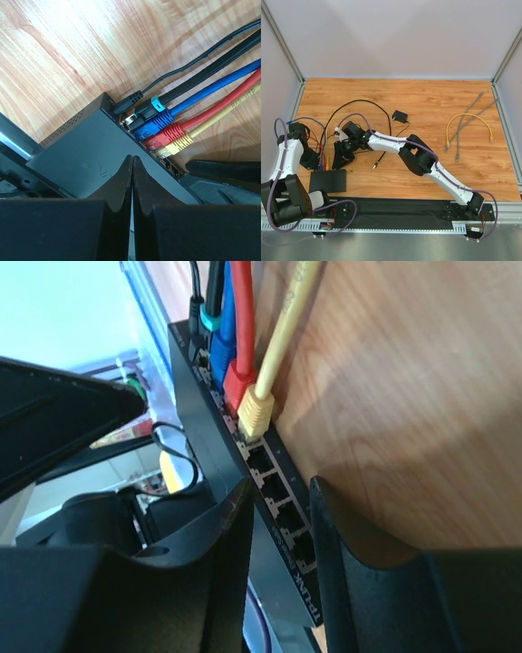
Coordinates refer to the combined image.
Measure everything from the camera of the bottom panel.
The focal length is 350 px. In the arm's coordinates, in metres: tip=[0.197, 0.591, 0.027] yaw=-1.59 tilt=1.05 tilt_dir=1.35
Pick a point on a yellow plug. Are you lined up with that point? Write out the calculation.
Yellow plug: pixel (255, 411)
Where the gripper would land if lowered straight down: (306, 471)
Error right in the image ≈ -0.014 m
Error up in the image ≈ 0.030 m
Image right, in the arm's axes = (cos(yaw), sin(yaw)) = (cos(-1.59), sin(-1.59)) = (-0.019, -1.000)
Image up, in the arm's axes = (-sin(yaw), cos(yaw)) = (1.000, -0.019)
Move = error right × image right + error up × image up = -0.014 × (-0.019, -1.000) + 0.030 × (1.000, -0.019) = (0.030, 0.013) m
New position = tip + move = (0.197, 0.591) + (0.030, 0.013) = (0.227, 0.604) m
Distance to move = √(0.030² + 0.013²) = 0.033 m
Lined up (within 0.02 m)? 0.033 ≥ 0.02, so no
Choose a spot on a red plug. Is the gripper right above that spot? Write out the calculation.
Red plug: pixel (238, 384)
Where the gripper would land if lowered straight down: (306, 471)
Error right in the image ≈ -0.025 m
Error up in the image ≈ 0.037 m
Image right, in the arm's axes = (cos(yaw), sin(yaw)) = (cos(-1.59), sin(-1.59)) = (-0.019, -1.000)
Image up, in the arm's axes = (-sin(yaw), cos(yaw)) = (1.000, -0.019)
Move = error right × image right + error up × image up = -0.025 × (-0.019, -1.000) + 0.037 × (1.000, -0.019) = (0.037, 0.024) m
New position = tip + move = (0.197, 0.591) + (0.037, 0.024) = (0.234, 0.615) m
Distance to move = √(0.037² + 0.024²) = 0.044 m
Lined up (within 0.02 m)? 0.044 ≥ 0.02, so no
